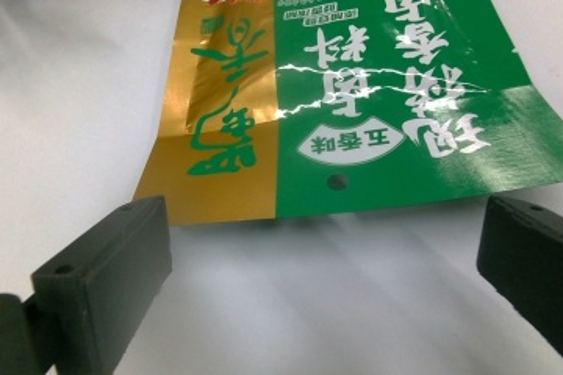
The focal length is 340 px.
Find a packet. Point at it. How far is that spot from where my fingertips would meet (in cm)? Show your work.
Where the fingertips would meet: pixel (318, 207), depth ~ 11.2 cm
Packet: pixel (351, 105), depth ~ 14.4 cm
Forward = object depth - fingertip depth = 14.4 - 11.2 = 3.2 cm
Right of the fingertips ~ 1.6 cm
Down from the fingertips ~ -4.1 cm
Total distance = sqrt(forward**2 + right**2 + down**2) = sqrt(3.2**2 + 1.6**2 + (-4.1)**2) = 5.4 cm
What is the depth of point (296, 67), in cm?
15.6
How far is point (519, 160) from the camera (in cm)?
11.7
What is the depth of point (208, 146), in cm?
14.8
